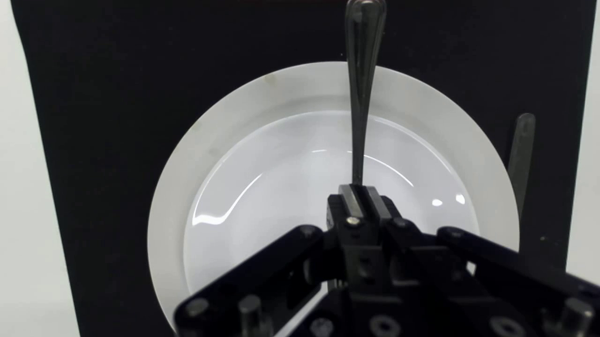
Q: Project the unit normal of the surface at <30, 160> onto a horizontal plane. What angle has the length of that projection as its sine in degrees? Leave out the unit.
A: 0
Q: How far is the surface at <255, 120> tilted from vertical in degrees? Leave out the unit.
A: 85
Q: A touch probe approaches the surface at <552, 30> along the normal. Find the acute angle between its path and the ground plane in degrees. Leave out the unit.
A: 88
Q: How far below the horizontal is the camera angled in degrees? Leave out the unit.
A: 80
